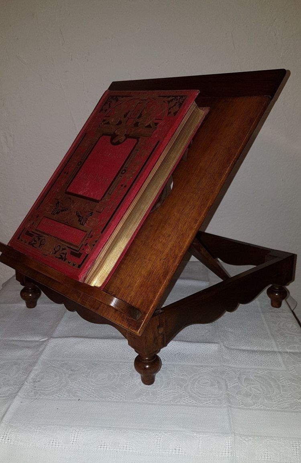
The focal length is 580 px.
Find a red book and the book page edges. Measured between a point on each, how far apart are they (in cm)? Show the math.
Red book: at (104, 180), depth: about 71.1 cm
Book page edges: at (145, 200), depth: about 66.9 cm
Difference in the image plane: about 5.6 cm
Depth difference = 71.1 - 66.9 = 4.2 cm
Distance = sqrt(difference in the image plane^2 + depth difference^2) = sqrt(5.6^2 + 4.2^2) = 7.0 cm
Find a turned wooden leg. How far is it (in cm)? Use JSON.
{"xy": [147, 366], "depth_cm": 67.7}
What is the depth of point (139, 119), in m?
0.73
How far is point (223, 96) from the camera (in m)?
0.72
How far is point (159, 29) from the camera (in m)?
0.91
